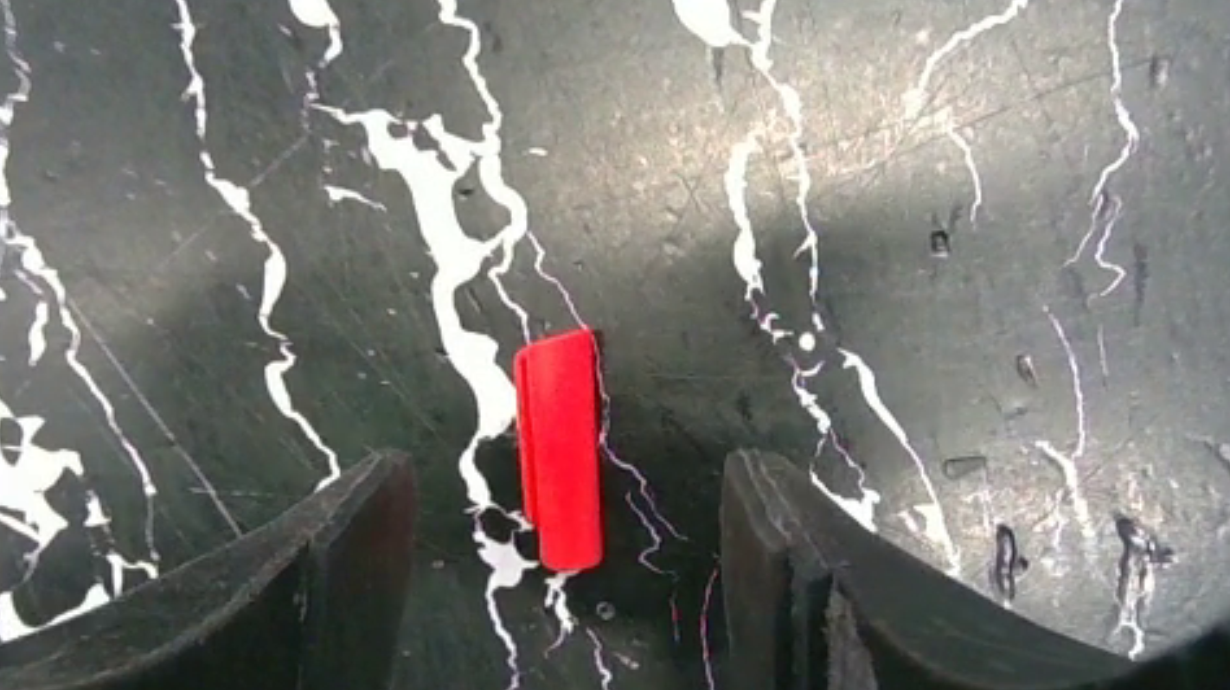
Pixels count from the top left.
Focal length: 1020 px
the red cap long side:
4.2 cm
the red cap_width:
1.5 cm
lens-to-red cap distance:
17.6 cm
